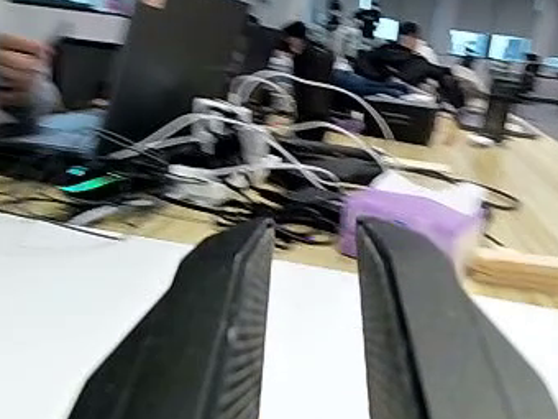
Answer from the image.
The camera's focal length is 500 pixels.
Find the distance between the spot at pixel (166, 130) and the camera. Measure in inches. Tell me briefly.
Looking through the camera, the spot at pixel (166, 130) is about 28.4 inches away.

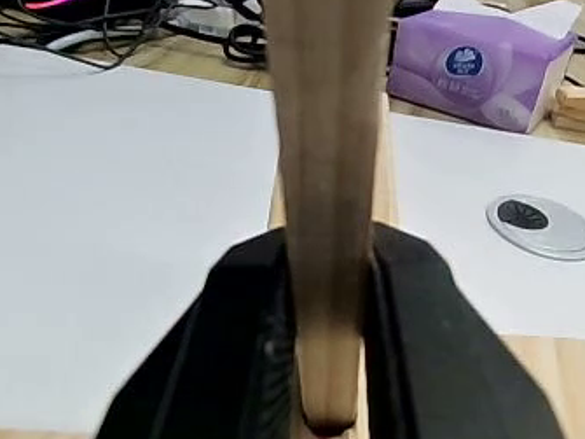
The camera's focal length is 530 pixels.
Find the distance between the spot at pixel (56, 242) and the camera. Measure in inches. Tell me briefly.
Looking through the camera, the spot at pixel (56, 242) is about 9.4 inches away.

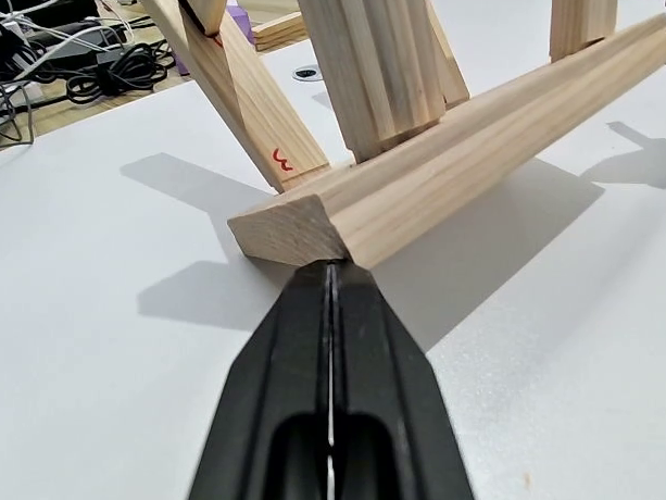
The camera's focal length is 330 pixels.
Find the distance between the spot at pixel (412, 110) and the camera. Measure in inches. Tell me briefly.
Looking through the camera, the spot at pixel (412, 110) is about 4.5 inches away.

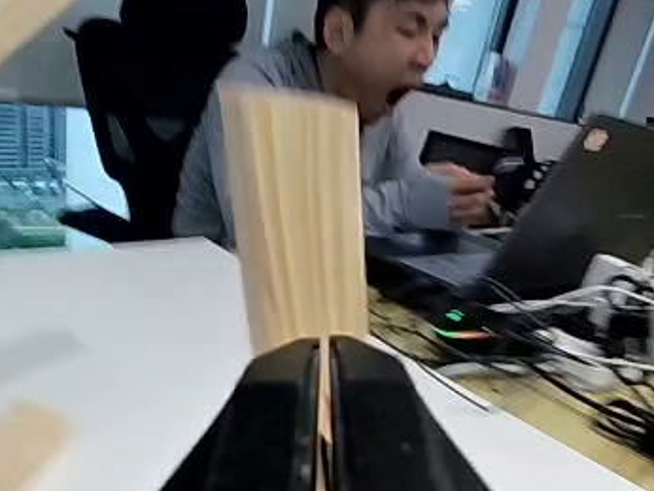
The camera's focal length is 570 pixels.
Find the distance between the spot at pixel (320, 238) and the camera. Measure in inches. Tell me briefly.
Looking through the camera, the spot at pixel (320, 238) is about 5.1 inches away.

